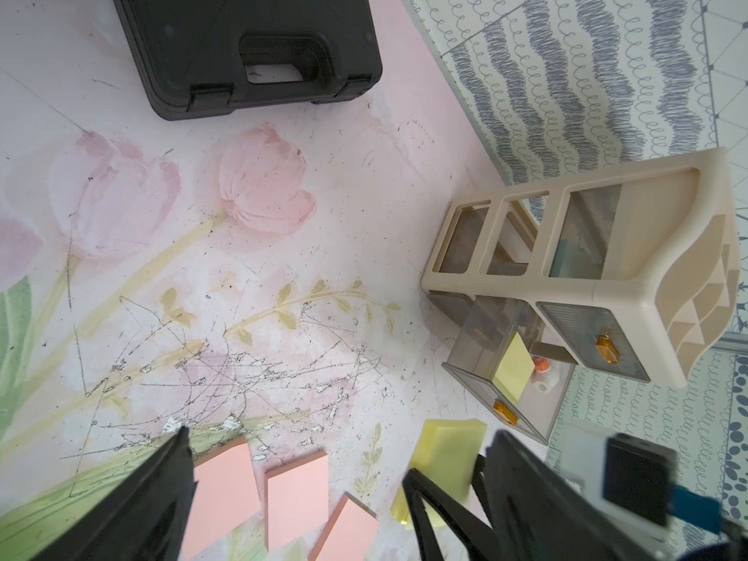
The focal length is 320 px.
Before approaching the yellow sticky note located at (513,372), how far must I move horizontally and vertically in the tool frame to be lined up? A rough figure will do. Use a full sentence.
Aligning the claw with the yellow sticky note located at (513,372) in the end effector's frame takes 9 inches right and 8 inches down.

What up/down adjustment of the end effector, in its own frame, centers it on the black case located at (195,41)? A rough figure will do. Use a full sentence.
The TCP, moving up or down in the tool frame to center on the black case located at (195,41), needs to go 5 inches up.

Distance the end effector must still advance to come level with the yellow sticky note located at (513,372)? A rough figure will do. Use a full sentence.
Projected onto the approach axis, the distance from the fingertips to the yellow sticky note located at (513,372) comes to 10 inches.

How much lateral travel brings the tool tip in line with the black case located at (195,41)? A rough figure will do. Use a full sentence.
Taken left-right from the claw, the black case located at (195,41) is located 4 inches left.

